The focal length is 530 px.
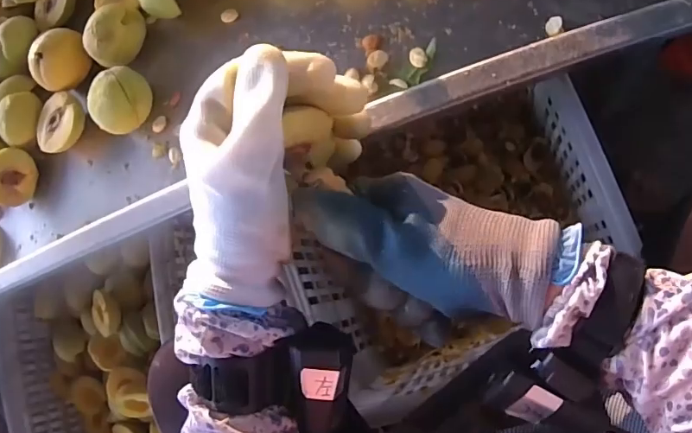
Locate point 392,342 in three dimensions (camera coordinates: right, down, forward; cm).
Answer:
(6.1, 16.9, 70.0)

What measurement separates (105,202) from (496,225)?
0.35 meters

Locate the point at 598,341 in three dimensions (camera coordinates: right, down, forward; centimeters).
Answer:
(12.7, 6.3, 24.1)

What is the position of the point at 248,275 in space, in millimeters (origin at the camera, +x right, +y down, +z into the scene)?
(-53, 32, 284)

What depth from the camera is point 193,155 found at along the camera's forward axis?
0.27m

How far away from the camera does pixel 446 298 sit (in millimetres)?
266

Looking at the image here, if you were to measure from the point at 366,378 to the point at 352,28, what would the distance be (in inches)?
15.91

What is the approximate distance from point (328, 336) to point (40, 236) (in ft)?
1.19

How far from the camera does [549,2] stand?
1.170ft

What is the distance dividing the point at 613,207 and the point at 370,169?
0.32m

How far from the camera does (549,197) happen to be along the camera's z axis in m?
0.62

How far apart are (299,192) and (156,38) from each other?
0.28 metres

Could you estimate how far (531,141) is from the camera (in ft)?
2.06

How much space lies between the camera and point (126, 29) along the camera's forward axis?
42.1cm

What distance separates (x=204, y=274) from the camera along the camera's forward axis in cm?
28.7

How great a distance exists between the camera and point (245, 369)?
28.8 cm

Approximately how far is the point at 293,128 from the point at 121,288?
46.0cm

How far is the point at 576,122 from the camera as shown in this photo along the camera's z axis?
0.47 meters
